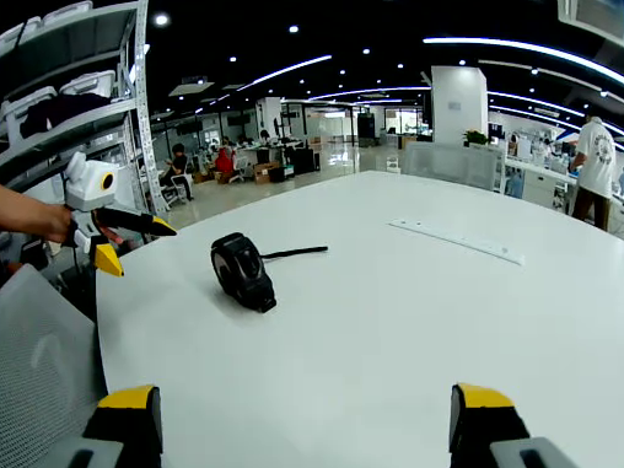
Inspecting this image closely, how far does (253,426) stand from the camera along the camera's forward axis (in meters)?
0.167

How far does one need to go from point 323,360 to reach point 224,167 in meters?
5.327

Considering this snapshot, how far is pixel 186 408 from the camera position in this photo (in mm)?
180

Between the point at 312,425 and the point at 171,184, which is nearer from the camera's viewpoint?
the point at 312,425

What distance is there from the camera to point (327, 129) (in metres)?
5.935

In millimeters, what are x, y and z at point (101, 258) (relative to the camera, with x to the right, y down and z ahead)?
(-242, 19, 227)

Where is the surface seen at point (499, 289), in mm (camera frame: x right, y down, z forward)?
(277, 72, 305)

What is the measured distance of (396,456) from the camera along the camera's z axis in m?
0.133

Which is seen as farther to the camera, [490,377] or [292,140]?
[292,140]

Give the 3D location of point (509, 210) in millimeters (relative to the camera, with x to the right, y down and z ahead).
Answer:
(601, -93, 631)

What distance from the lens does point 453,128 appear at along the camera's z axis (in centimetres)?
448.5

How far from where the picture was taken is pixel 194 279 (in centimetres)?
39.9

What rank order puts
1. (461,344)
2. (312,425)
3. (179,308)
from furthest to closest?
(179,308) > (461,344) > (312,425)

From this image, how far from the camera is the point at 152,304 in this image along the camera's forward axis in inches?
13.30

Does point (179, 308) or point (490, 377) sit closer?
point (490, 377)

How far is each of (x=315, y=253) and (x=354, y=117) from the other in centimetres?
607.8

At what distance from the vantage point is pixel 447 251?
0.423 metres

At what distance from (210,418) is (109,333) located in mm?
230

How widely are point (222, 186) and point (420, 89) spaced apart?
5.114m

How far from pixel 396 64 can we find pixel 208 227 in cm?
590.0

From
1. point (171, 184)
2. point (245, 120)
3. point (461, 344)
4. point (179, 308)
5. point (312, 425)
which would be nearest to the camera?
point (312, 425)

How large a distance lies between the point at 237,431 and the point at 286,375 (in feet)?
0.243

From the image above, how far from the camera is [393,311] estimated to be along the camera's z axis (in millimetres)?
293
